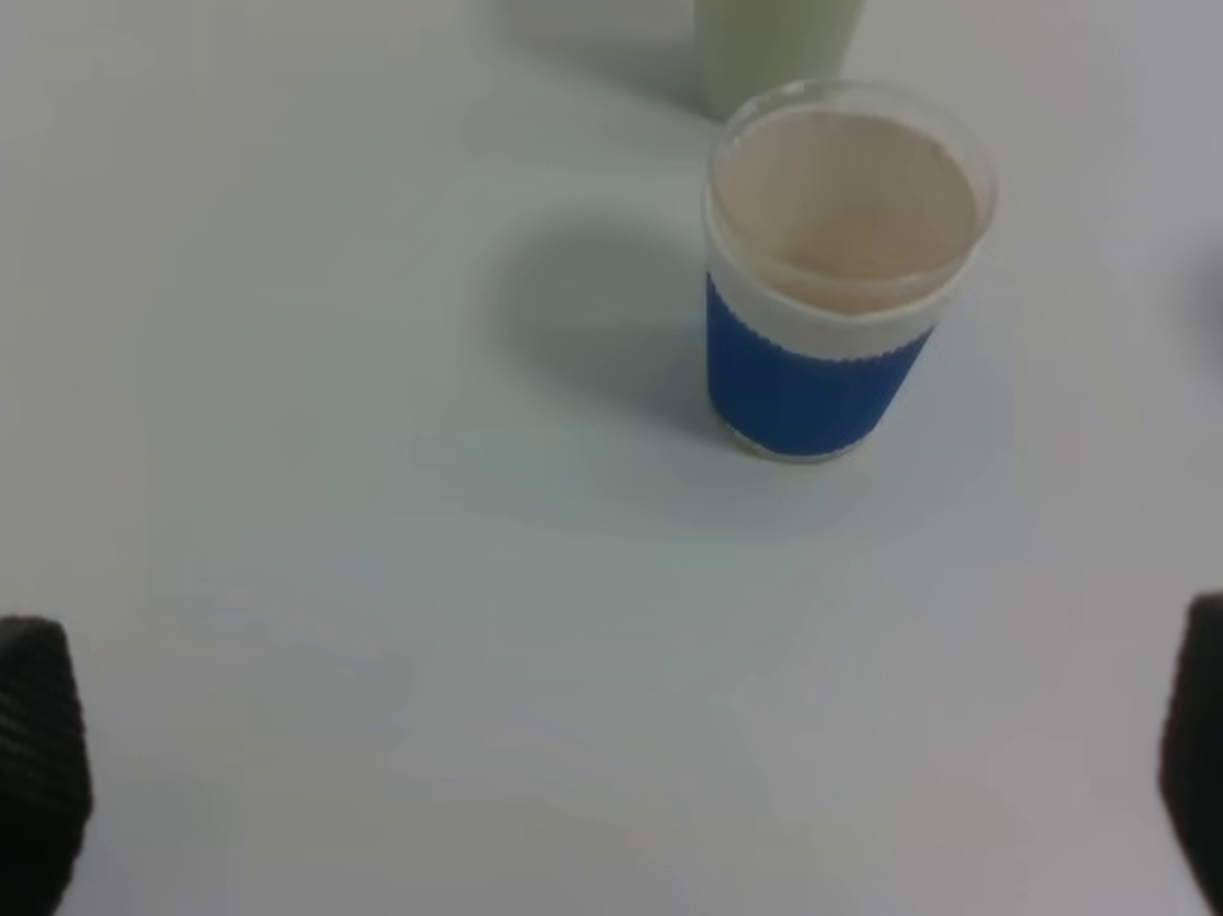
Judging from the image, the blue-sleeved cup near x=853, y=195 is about 0.11 metres long.
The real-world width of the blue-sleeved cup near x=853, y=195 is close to 0.07 metres.
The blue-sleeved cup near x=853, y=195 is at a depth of 0.38 metres.
